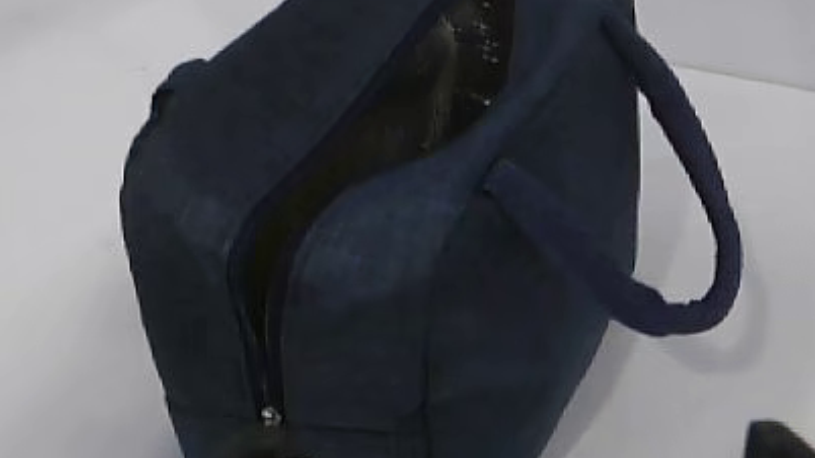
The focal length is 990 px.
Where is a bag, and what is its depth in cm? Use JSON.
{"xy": [382, 197], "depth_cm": 31.1}
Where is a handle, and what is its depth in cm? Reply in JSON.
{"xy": [530, 203], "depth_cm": 31.3}
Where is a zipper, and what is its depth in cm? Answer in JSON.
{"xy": [268, 304], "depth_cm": 32.2}
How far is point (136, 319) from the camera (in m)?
0.534
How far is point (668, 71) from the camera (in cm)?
39.2
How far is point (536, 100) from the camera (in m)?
0.334
